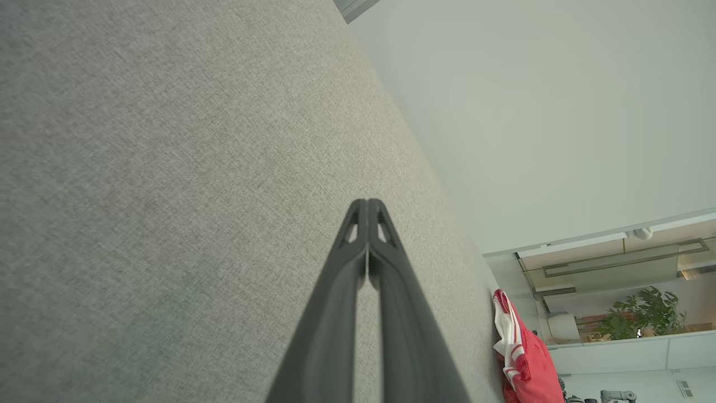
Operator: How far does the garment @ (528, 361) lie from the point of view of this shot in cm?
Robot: Approximately 37.7 centimetres.
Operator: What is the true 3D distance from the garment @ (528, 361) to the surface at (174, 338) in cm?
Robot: Approximately 45.2 centimetres.
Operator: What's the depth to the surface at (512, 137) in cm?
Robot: Approximately 71.7 centimetres.
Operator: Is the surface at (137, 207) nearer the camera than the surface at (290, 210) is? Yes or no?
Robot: Yes.
